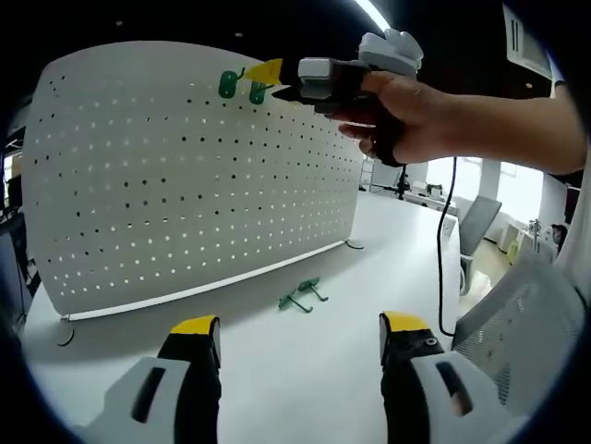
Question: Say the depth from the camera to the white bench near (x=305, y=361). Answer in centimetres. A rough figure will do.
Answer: 19 centimetres

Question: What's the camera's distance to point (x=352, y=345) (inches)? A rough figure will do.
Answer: 8 inches

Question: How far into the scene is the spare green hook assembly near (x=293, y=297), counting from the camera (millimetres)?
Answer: 300 millimetres

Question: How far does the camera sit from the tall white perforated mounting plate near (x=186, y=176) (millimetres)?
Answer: 219 millimetres

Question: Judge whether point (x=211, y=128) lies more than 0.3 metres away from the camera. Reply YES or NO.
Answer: NO

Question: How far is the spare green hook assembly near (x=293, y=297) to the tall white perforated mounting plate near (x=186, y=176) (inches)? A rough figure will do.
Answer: 9 inches

